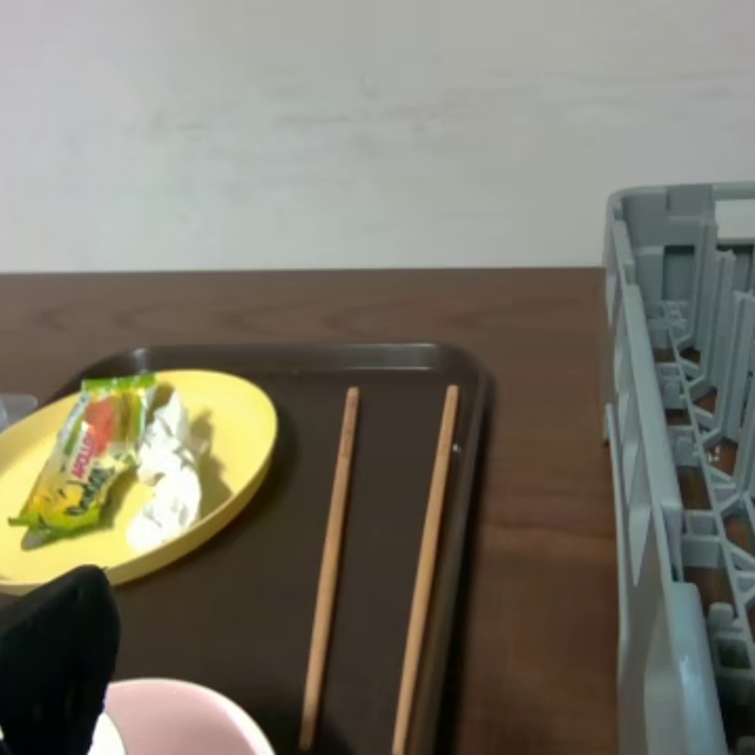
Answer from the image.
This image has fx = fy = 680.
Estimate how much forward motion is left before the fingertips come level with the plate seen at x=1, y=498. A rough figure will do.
0.25 meters
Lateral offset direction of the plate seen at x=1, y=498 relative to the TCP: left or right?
left
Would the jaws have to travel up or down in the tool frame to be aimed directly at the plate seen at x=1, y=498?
down
